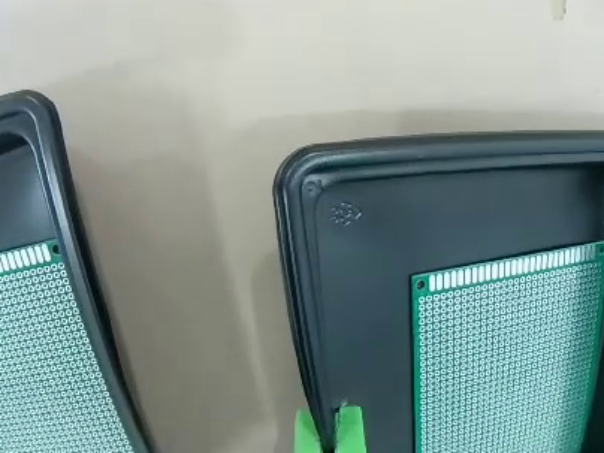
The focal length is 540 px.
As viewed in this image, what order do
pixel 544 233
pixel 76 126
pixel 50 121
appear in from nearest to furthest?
pixel 50 121 → pixel 76 126 → pixel 544 233

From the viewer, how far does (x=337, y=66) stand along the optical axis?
0.15m

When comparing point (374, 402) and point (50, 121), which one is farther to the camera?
point (374, 402)

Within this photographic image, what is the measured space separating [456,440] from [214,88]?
14.5cm

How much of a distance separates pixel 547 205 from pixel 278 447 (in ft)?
0.40

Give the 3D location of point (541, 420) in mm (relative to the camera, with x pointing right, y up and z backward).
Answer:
(94, -75, -188)

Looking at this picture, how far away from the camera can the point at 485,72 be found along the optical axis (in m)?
0.15

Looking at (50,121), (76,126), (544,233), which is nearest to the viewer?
(50,121)

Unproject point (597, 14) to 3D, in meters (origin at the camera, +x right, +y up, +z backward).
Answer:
(0.096, 0.074, -0.153)

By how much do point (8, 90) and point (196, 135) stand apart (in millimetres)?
58

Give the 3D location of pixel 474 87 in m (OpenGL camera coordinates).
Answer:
(0.051, 0.043, -0.155)

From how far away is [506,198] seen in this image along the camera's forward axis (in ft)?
0.52

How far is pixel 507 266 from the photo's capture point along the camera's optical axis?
0.543ft

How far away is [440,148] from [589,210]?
0.08 meters

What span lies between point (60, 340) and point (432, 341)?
119 millimetres

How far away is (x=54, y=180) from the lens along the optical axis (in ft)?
0.39

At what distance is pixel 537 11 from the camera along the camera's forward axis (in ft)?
0.49

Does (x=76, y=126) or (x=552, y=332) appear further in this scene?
(x=552, y=332)

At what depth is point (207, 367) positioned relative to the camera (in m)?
0.17

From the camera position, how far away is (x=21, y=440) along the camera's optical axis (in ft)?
0.54

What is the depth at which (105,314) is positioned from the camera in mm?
131

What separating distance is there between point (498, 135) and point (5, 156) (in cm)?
13.6

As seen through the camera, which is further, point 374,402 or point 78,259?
point 374,402
